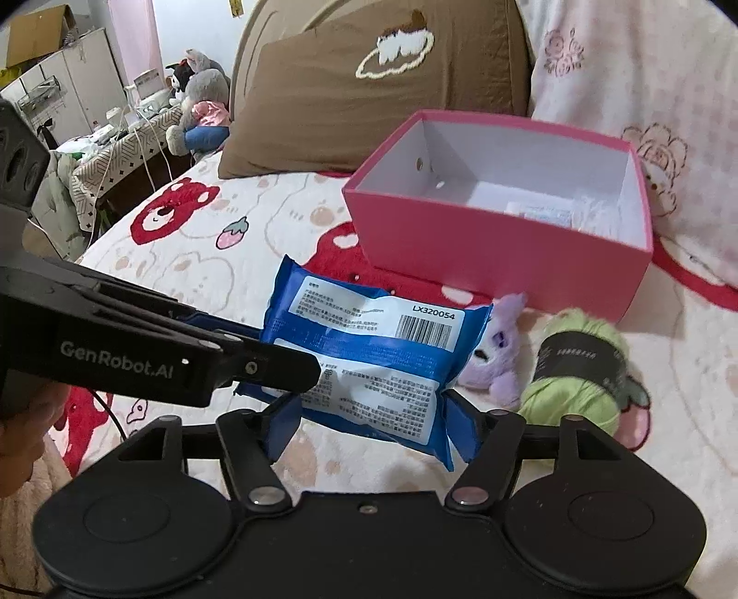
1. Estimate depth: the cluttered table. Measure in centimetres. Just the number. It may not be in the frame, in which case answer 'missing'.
91.8
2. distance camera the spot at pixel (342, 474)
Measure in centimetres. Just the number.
25.0
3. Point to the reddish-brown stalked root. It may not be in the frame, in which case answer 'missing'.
missing
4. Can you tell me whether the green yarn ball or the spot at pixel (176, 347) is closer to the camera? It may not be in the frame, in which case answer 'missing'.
spot at pixel (176, 347)
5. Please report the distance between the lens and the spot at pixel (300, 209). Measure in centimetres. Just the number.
51.9
